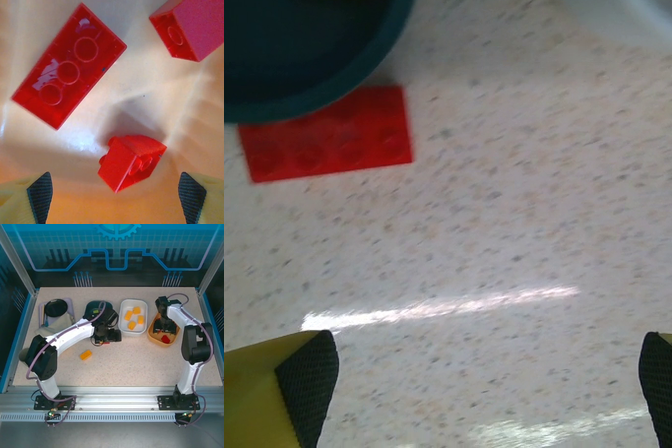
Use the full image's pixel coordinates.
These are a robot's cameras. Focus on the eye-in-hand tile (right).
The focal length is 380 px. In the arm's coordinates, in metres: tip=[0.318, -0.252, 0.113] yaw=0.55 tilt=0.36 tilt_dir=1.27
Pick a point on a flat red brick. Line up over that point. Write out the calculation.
Flat red brick: at (325, 149)
Going straight down, the gripper lands at: (433, 234)
Error right in the image ≈ -0.043 m
Error up in the image ≈ 0.044 m
Image right, in the arm's axes = (cos(yaw), sin(yaw)) = (cos(0.55), sin(0.55)) = (0.853, 0.523)
Image up, in the arm's axes = (-sin(yaw), cos(yaw)) = (-0.523, 0.853)
Move = error right × image right + error up × image up = -0.043 × (0.853, 0.523) + 0.044 × (-0.523, 0.853) = (-0.060, 0.015) m
Goal = tip + move = (0.318, -0.252) + (-0.060, 0.015) = (0.258, -0.237) m
Length of the move = √((-0.060)² + 0.015²) = 0.062 m
Lined up before moving (within 0.02 m)? 0.062 ≥ 0.02, so no
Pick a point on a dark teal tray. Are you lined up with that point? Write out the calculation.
Dark teal tray: at (267, 54)
Going straight down, the gripper lands at: (433, 234)
Error right in the image ≈ -0.063 m
Error up in the image ≈ 0.081 m
Image right, in the arm's axes = (cos(yaw), sin(yaw)) = (cos(0.55), sin(0.55)) = (0.853, 0.523)
Image up, in the arm's axes = (-sin(yaw), cos(yaw)) = (-0.523, 0.853)
Move = error right × image right + error up × image up = -0.063 × (0.853, 0.523) + 0.081 × (-0.523, 0.853) = (-0.096, 0.036) m
Goal = tip + move = (0.318, -0.252) + (-0.096, 0.036) = (0.222, -0.216) m
Length of the move = √((-0.096)² + 0.036²) = 0.103 m
Lined up (within 0.02 m)? 0.103 ≥ 0.02, so no
